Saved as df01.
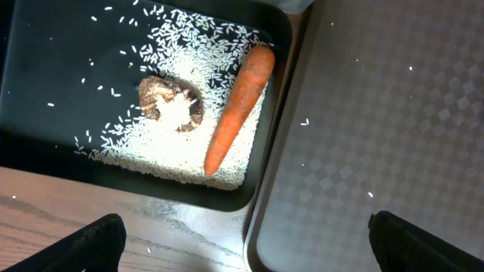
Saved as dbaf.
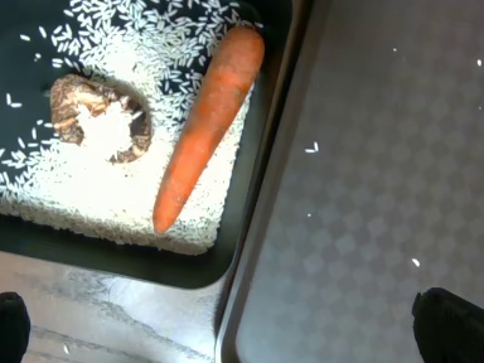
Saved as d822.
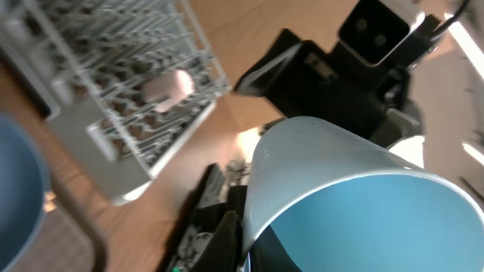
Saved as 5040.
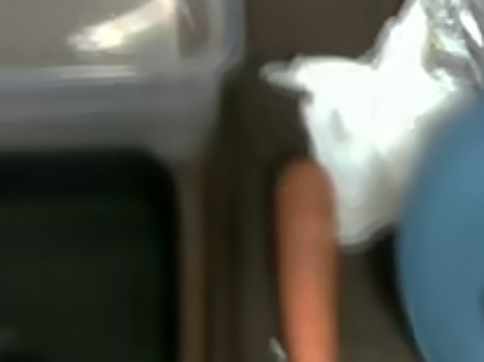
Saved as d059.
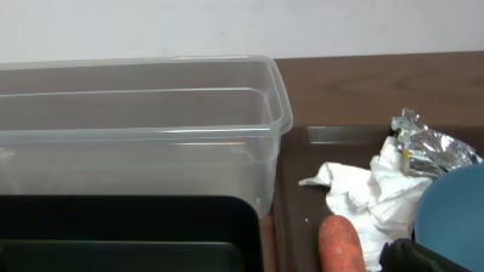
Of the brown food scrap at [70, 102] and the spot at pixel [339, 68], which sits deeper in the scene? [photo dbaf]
spot at pixel [339, 68]

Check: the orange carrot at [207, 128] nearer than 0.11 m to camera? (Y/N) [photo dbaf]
N.

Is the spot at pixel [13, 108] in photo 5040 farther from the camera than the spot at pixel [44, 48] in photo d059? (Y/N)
N.

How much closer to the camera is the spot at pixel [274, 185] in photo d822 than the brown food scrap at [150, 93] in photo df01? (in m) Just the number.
0.16

